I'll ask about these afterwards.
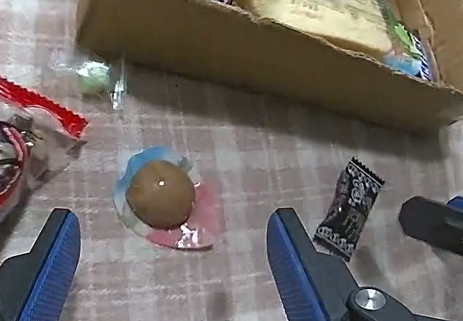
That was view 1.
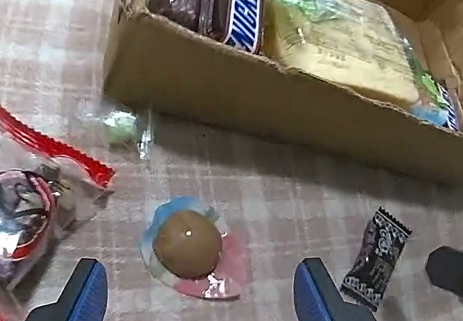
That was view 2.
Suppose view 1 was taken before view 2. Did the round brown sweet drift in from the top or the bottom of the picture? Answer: the top
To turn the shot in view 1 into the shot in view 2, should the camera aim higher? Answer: yes
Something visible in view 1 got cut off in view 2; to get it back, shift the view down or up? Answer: down
